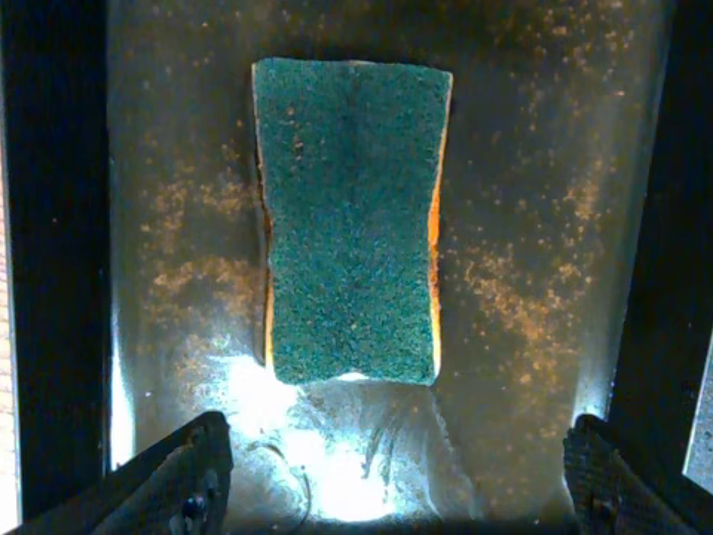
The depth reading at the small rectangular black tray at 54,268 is 13.3 cm.
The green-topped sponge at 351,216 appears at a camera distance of 13.1 cm.
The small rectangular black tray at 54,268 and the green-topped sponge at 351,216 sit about 7.9 cm from each other.
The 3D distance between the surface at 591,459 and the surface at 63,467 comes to 14.2 cm.
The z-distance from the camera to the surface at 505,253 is 16.2 cm.
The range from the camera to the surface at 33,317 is 12.7 cm.
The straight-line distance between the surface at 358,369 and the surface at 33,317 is 8.4 cm.
